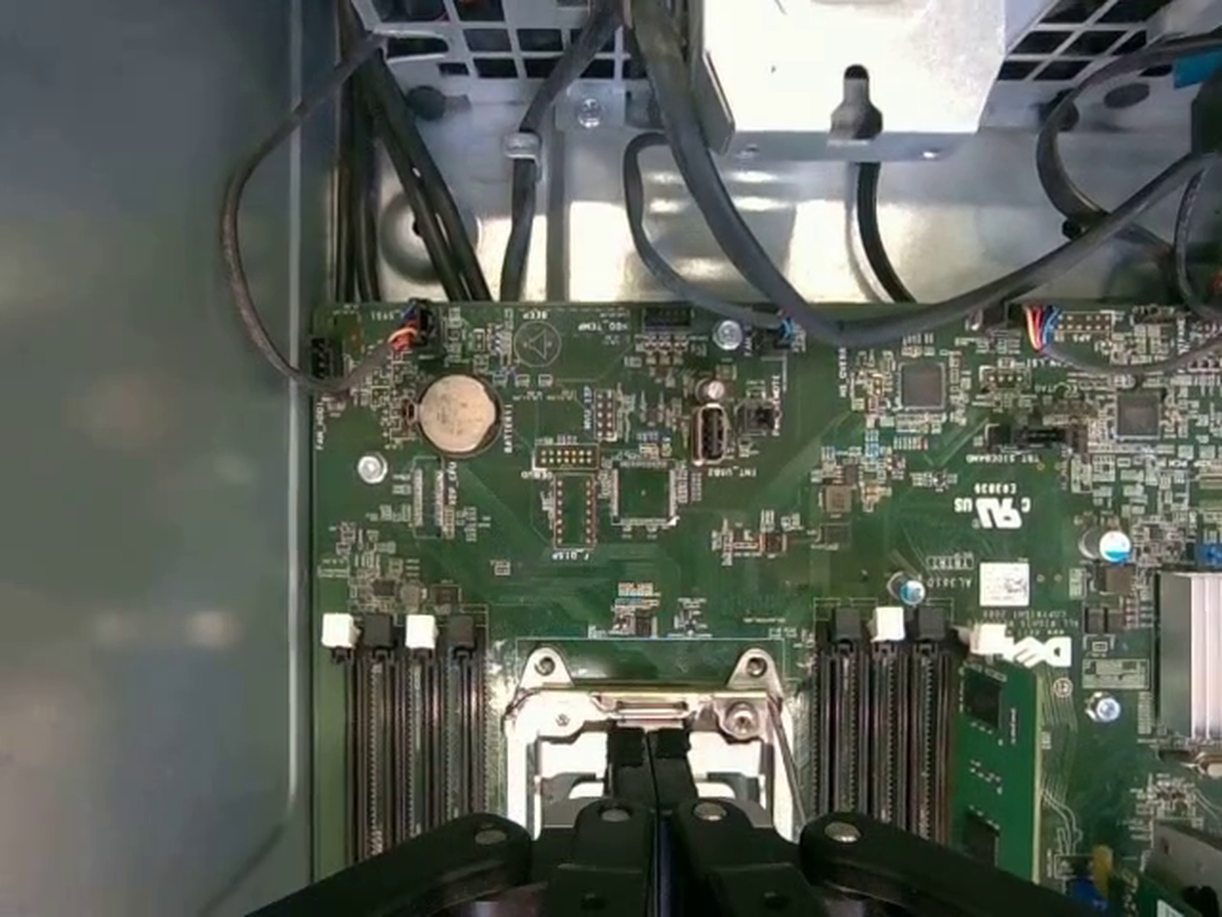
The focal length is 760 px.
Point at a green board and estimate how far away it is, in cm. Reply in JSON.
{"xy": [948, 459], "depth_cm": 20.1}
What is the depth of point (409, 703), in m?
0.199
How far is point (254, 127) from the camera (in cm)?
17.3
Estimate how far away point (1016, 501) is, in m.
0.200
